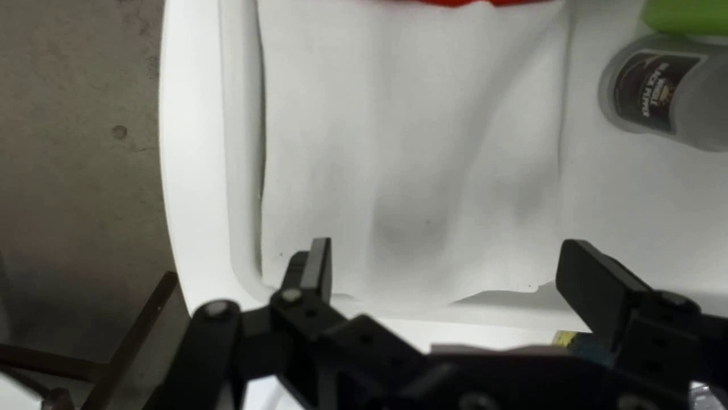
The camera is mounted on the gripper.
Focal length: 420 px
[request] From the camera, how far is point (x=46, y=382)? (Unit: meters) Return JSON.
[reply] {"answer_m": 0.895}
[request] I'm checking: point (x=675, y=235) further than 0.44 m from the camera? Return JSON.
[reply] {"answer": false}
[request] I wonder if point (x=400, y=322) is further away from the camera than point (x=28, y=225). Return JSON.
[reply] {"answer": false}
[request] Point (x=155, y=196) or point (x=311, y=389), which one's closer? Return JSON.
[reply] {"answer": "point (x=311, y=389)"}
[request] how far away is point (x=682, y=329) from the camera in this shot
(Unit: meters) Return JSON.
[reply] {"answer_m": 0.102}
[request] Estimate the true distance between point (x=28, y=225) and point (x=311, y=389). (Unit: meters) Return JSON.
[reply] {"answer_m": 1.377}
